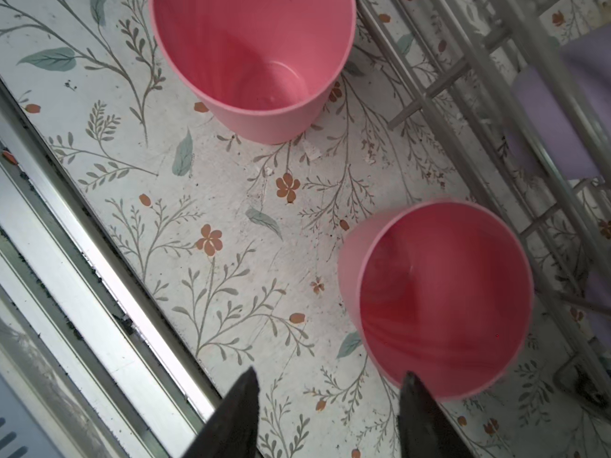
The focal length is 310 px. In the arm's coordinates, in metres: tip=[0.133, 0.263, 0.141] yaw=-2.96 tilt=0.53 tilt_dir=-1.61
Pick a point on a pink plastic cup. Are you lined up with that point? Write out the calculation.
Pink plastic cup: at (251, 3)
Going straight down, the gripper lands at: (302, 295)
Gap right in the picture ≈ -0.031 m
Gap up in the picture ≈ 0.159 m
Picture right, in the arm's axes = (cos(yaw), sin(yaw)) = (cos(-2.96), sin(-2.96)) = (-0.984, -0.181)
Picture up, in the arm's axes = (-sin(yaw), cos(yaw)) = (0.181, -0.984)
Move = gap right · picture right + gap up · picture up = -0.031 · (-0.984, -0.181) + 0.159 · (0.181, -0.984) = (0.059, -0.151) m
Goal = tip + move = (0.133, 0.263) + (0.059, -0.151) = (0.192, 0.112) m
Distance to move = √(0.059² + (-0.151)²) = 0.162 m
Lined up (within 0.02 m)? 0.162 ≥ 0.02, so no
